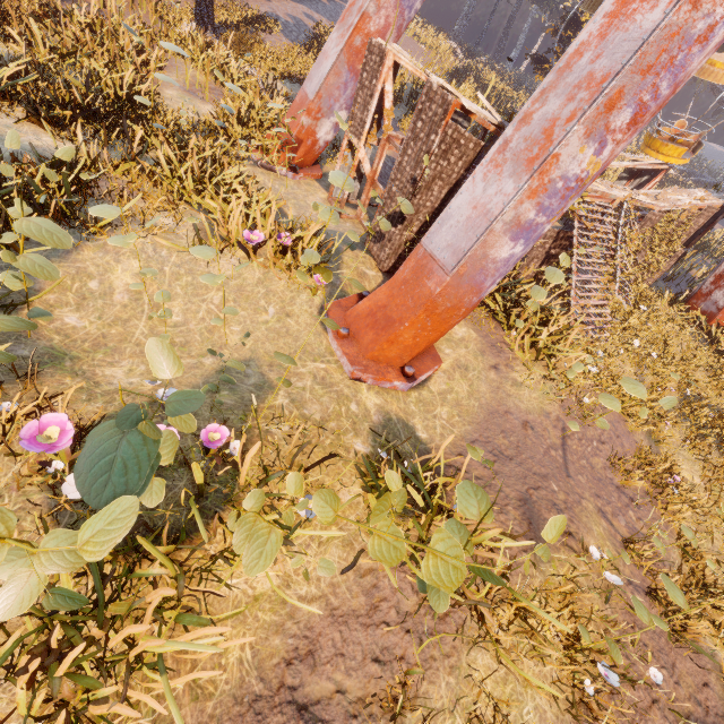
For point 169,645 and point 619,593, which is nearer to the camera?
point 169,645

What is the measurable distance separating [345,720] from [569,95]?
8277 mm

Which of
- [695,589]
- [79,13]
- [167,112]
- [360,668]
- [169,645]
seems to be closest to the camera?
[169,645]

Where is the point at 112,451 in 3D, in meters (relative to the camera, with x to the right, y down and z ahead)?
(-1.46, 0.53, 2.12)

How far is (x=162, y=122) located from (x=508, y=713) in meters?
14.2

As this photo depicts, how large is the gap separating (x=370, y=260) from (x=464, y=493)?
268 inches

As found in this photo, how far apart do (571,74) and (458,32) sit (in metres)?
53.3

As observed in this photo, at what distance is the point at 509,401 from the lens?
7914mm

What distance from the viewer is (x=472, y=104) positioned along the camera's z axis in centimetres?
677

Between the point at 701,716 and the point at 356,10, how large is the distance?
50.7 feet

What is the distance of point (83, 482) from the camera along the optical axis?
2025 millimetres

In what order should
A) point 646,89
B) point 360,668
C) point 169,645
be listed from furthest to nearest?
point 646,89, point 360,668, point 169,645

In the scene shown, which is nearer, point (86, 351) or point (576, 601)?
point (576, 601)

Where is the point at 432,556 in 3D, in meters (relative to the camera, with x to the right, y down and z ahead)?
(0.56, 1.54, 2.88)

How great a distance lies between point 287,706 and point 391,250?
8.16 meters

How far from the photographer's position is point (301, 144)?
1130 cm

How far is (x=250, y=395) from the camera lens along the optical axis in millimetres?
5742

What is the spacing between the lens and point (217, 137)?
1090 cm

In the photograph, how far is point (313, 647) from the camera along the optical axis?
4164mm

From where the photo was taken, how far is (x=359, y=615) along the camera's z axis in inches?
173

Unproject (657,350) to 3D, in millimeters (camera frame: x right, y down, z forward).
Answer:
(9296, -373, 11375)

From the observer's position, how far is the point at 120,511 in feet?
6.08

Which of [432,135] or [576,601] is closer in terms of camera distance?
[576,601]
